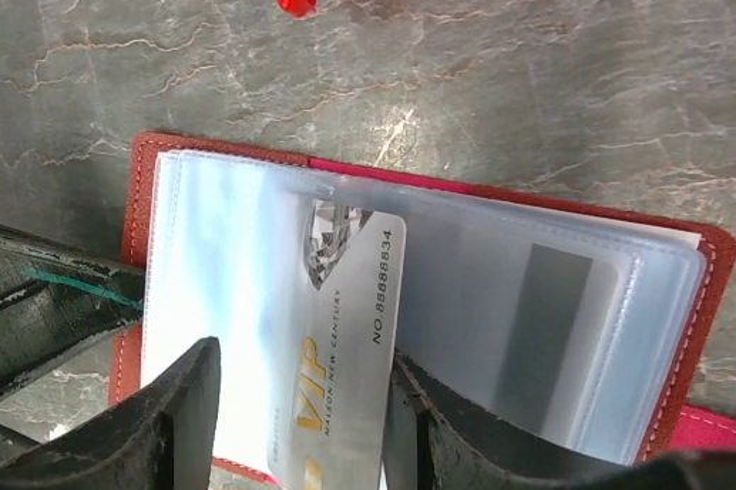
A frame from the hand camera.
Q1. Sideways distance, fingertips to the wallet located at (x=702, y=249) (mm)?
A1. 89 mm right

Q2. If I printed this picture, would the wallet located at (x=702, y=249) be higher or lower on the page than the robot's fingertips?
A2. higher

